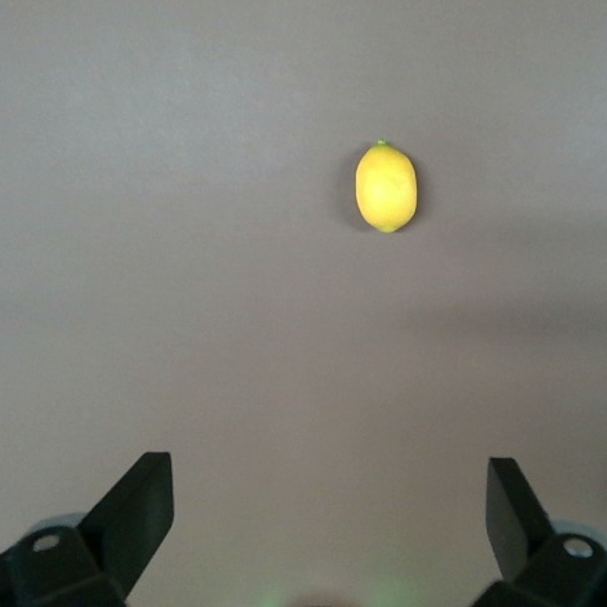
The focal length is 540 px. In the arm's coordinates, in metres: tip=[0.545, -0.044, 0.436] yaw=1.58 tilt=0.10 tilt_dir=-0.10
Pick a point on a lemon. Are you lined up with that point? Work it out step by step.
Lemon: at (385, 173)
Spot straight below the gripper: (359, 263)
Offset right in the picture ≈ 0.028 m
Offset up in the picture ≈ 0.099 m
Picture right, in the arm's axes = (cos(yaw), sin(yaw)) = (cos(1.58), sin(1.58)) = (-0.009, 1.000)
Picture up, in the arm's axes = (-sin(yaw), cos(yaw)) = (-1.000, -0.009)
Move = offset right * picture right + offset up * picture up = 0.028 * (-0.009, 1.000) + 0.099 * (-1.000, -0.009) = (-0.099, 0.027) m
New position = tip + move = (0.545, -0.044) + (-0.099, 0.027) = (0.446, -0.017) m
Distance to move = sqrt((-0.099)^2 + 0.027^2) = 0.103 m
Lined up (within 0.02 m)? 0.103 >= 0.02, so no
